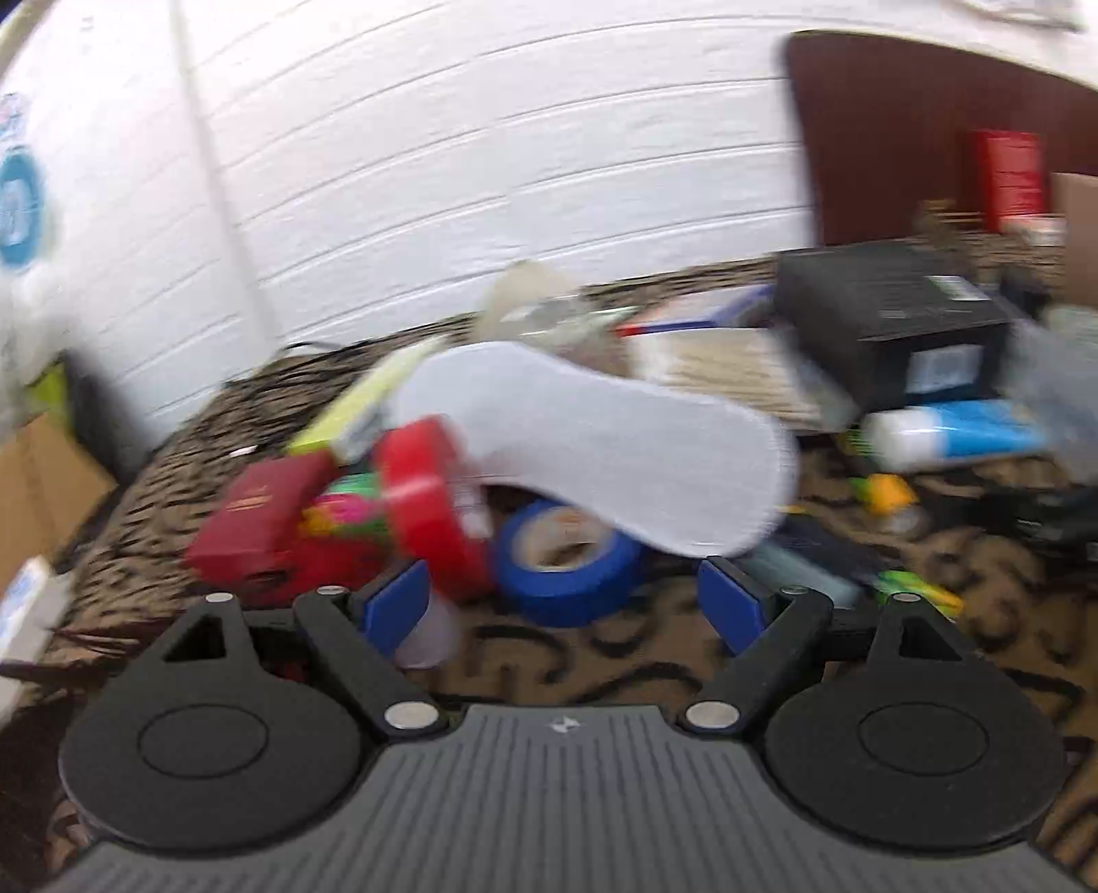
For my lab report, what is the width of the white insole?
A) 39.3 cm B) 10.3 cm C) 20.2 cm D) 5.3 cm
D

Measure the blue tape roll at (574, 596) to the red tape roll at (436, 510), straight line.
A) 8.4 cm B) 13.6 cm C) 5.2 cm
C

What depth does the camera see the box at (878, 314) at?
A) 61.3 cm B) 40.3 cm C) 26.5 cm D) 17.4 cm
D

